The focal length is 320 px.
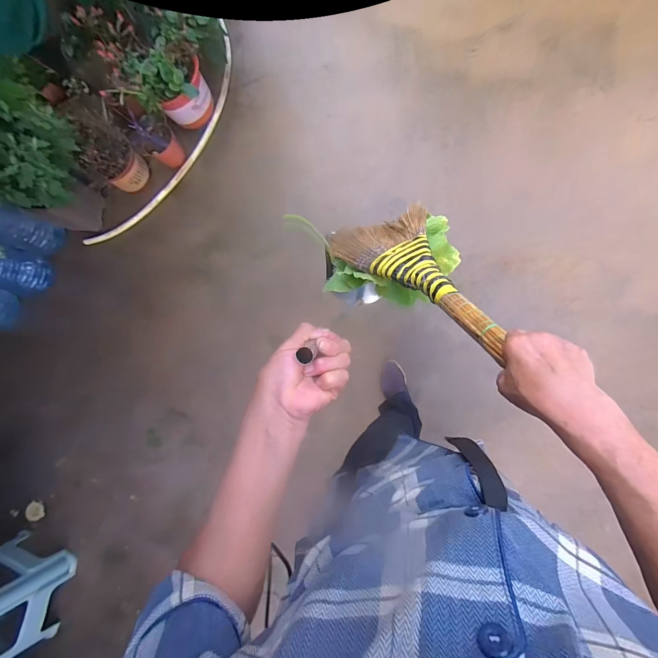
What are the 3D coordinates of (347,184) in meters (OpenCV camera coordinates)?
(0.092, -0.708, 1.547)

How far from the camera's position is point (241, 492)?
12.24 inches

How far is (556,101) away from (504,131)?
0.270 m

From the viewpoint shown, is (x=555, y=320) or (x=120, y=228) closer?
(x=555, y=320)

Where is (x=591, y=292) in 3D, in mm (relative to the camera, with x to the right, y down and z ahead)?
(1088, -153, 1310)

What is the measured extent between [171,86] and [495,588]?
6.089ft

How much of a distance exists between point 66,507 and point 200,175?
175.2 centimetres

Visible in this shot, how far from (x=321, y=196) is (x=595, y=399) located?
1.443 meters

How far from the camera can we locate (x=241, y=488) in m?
0.311

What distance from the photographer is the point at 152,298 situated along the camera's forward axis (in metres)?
1.770

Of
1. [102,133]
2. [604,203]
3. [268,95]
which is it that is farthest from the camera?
[268,95]

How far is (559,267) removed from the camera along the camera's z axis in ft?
4.185

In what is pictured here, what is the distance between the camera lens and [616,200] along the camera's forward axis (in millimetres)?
1255

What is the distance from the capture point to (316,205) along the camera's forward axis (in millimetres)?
1505

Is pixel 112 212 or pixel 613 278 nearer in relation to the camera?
pixel 613 278

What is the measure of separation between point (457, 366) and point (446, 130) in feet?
3.601

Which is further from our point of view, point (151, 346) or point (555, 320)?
point (151, 346)

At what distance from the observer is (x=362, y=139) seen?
161.0cm

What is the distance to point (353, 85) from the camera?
1613mm

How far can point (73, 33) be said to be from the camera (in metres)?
1.686

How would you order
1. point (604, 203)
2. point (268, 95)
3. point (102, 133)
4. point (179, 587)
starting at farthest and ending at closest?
point (268, 95)
point (102, 133)
point (604, 203)
point (179, 587)

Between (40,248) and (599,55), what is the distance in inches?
110.10

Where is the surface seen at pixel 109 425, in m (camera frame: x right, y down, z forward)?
(-1.085, 0.474, 1.560)
